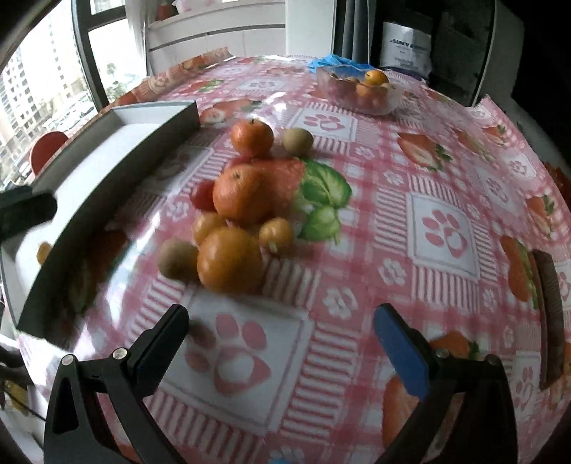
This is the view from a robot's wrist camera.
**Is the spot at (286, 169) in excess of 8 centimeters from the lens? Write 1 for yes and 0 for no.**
1

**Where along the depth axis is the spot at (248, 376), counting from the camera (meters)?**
0.097 meters

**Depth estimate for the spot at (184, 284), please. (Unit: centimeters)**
12.5 centimeters

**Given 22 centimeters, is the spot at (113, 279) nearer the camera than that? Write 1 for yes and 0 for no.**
1

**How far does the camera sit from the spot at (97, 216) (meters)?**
0.138 meters

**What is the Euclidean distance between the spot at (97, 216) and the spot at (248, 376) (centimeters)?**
17.1 centimeters

